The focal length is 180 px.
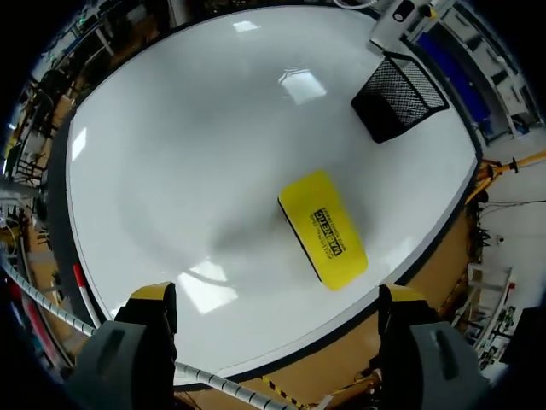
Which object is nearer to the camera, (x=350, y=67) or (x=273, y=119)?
(x=273, y=119)

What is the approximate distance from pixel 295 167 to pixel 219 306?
0.169 metres

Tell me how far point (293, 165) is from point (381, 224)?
125 millimetres

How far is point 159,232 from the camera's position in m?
0.166

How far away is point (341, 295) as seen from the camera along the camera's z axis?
0.179 metres

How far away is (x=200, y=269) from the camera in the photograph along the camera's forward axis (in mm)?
168

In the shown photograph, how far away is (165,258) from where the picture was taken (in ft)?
0.540

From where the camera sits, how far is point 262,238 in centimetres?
17.6

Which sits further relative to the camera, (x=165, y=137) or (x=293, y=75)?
(x=293, y=75)

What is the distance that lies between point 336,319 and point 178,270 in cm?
18.8

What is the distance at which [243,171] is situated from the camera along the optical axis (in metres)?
0.180

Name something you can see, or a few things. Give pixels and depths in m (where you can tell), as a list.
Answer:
- eraser (322, 228): 0.155 m
- mesh holder (397, 104)

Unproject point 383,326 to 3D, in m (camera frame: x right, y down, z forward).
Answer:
(0.050, 0.056, 0.060)

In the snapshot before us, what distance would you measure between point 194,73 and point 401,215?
1.145 ft

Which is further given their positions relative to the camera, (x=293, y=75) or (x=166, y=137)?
(x=293, y=75)

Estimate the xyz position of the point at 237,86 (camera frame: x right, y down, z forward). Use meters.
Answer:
(-0.051, -0.156, 0.188)

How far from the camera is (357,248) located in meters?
0.157

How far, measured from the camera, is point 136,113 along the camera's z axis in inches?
6.80
